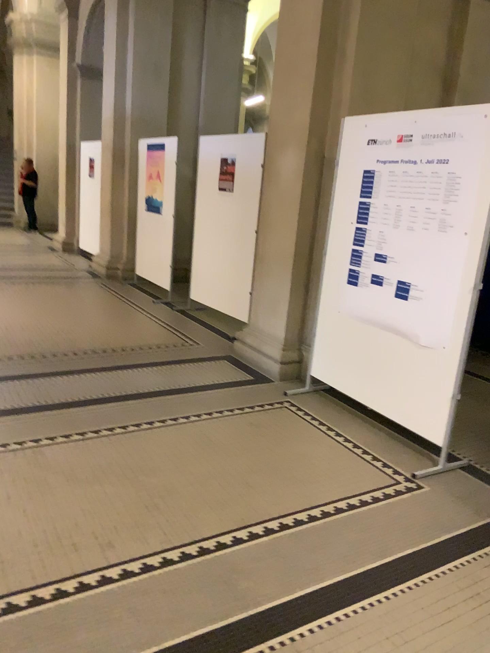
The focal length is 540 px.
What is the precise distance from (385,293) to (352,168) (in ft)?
2.78

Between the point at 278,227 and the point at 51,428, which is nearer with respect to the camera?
the point at 51,428

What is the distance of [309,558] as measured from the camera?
217 centimetres

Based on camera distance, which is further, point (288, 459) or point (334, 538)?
point (288, 459)

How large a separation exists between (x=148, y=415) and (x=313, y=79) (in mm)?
2624

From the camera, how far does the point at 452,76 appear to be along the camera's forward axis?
437cm

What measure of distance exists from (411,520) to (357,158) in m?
2.16

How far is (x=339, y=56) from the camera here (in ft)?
12.4

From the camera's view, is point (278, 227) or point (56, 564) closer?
point (56, 564)

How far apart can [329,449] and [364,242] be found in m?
1.30

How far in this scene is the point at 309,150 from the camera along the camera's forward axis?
4.00m

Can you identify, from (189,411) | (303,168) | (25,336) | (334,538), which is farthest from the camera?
(25,336)

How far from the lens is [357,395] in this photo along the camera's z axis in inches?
139

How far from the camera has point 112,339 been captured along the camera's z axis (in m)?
4.68

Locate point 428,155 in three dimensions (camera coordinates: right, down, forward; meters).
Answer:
(1.01, -0.89, 2.95)

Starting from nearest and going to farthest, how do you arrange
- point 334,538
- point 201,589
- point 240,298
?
point 201,589 < point 334,538 < point 240,298

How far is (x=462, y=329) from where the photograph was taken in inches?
112

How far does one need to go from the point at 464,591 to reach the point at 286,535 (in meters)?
0.72

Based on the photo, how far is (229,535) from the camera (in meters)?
2.26

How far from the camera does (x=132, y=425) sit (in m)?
3.15

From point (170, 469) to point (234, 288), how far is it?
96.1 inches

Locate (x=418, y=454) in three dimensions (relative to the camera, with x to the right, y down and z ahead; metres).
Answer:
(1.01, 0.78, 3.14)

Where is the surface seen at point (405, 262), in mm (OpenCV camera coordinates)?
(931, -326, 3117)
